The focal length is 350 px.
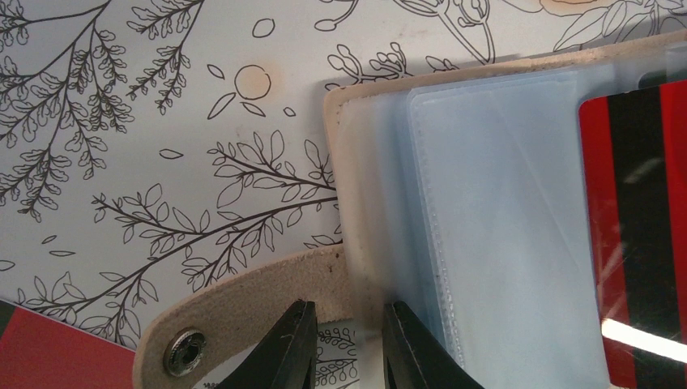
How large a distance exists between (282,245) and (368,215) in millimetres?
25

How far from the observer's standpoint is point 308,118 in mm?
92

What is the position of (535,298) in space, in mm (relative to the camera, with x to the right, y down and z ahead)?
(54, 30, 99)

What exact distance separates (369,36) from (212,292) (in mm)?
79

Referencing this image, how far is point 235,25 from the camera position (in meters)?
0.09

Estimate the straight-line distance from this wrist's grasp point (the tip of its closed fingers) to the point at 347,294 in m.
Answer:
0.007

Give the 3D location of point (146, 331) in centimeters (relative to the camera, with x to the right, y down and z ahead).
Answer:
(-5.2, 3.6, 9.1)

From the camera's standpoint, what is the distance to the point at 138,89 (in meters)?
0.09

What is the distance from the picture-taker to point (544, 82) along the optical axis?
95mm

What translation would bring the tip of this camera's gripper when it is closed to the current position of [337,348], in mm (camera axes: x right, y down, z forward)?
(-4, 10, 5)

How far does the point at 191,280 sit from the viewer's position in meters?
0.09

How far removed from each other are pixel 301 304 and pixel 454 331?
0.142ft

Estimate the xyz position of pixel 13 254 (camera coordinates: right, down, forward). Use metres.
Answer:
(-0.083, 0.015, 0.087)

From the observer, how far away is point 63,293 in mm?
89

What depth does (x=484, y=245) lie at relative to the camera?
0.310 ft

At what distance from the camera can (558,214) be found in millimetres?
98

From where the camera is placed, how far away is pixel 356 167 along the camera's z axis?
9.2 cm

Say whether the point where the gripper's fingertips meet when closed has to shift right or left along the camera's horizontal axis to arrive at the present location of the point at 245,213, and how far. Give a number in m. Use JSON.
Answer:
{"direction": "left", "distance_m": 0.028}

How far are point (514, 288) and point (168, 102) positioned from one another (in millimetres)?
105

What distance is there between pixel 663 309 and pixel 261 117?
4.79 inches

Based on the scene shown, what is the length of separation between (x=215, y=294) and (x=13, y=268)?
0.05 m
